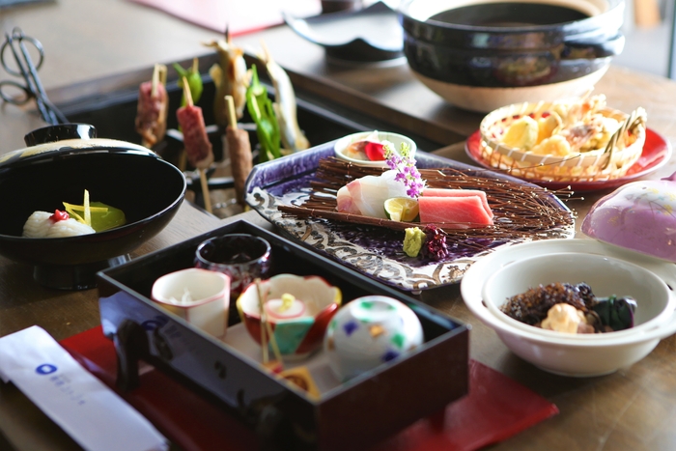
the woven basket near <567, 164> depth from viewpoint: 1.027 m
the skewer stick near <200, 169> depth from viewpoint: 1.287 m
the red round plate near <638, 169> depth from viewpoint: 1.064 m
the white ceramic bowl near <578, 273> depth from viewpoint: 0.853 m
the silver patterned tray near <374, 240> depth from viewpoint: 0.954 m
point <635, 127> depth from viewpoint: 1.050 m
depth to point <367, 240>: 0.954 m
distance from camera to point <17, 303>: 0.928 m
